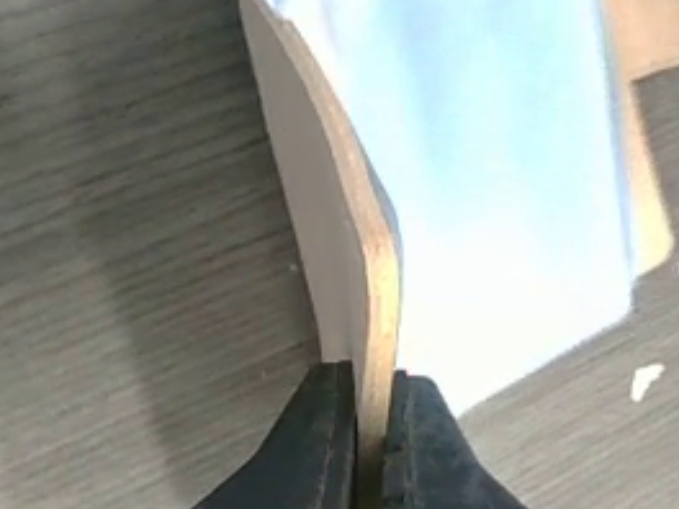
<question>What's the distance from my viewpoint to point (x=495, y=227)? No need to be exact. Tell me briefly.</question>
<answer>Approximately 21 cm.</answer>
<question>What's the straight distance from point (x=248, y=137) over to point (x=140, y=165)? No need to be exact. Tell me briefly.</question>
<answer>2 cm or so.</answer>
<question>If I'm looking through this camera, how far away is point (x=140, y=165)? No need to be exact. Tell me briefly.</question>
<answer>Close to 19 cm.</answer>
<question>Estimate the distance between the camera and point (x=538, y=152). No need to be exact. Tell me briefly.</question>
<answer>21 cm.</answer>
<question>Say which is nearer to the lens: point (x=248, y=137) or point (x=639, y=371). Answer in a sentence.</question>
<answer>Point (x=248, y=137) is the nearer one.</answer>
